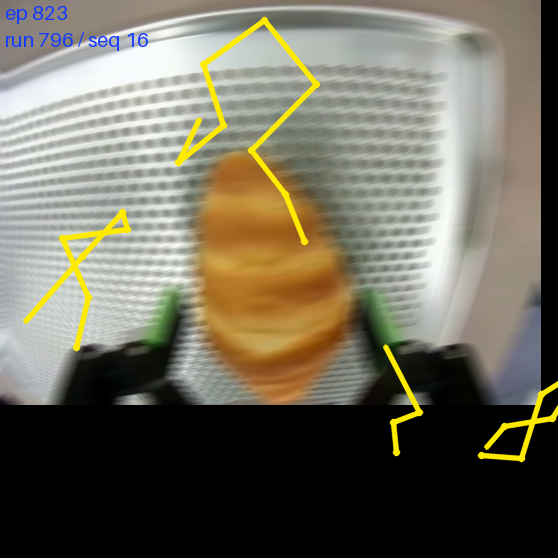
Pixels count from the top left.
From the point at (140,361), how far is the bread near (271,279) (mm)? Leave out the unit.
54
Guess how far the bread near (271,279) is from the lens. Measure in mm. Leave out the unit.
108
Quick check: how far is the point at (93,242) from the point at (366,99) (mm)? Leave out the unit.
163
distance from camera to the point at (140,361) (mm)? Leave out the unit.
83
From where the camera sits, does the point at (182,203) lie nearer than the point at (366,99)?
No.
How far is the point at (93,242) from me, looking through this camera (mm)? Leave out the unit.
155
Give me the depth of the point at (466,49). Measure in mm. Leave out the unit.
113
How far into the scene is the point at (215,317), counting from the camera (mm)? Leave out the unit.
113
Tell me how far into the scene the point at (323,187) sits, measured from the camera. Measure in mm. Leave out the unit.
140
